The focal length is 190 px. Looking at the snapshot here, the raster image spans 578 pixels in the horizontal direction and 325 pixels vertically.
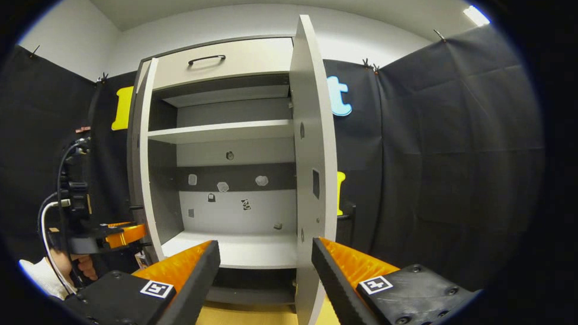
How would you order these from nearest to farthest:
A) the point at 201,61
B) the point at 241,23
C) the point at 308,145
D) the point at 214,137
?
the point at 308,145
the point at 201,61
the point at 214,137
the point at 241,23

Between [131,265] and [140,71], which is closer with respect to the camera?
[140,71]

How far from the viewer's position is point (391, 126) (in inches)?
41.77

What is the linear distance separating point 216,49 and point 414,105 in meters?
1.051

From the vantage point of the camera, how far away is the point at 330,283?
0.097 metres

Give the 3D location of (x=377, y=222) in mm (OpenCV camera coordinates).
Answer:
(593, 446, 1097)

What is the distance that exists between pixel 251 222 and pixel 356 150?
28.93 inches

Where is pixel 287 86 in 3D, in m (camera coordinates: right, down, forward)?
(0.002, -0.299, 0.609)

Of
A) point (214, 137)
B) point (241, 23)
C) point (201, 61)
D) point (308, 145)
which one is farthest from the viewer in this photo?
point (241, 23)

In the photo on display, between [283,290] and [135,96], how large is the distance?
3.097ft

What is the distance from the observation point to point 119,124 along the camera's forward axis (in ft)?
2.412

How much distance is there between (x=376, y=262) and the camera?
0.317 feet

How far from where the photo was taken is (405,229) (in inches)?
34.89

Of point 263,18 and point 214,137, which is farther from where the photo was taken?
point 263,18

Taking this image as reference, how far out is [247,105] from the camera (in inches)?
30.43

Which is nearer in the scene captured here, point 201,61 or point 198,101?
point 201,61

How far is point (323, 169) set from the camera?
0.741ft

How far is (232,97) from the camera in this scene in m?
0.681

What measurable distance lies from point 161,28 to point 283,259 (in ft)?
6.409

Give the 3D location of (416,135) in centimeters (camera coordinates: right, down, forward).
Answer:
(72.5, -16.2, 88.8)

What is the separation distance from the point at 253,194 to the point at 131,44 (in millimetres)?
1718

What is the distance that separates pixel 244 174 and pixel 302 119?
1.670 ft

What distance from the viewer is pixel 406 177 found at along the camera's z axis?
3.084 feet
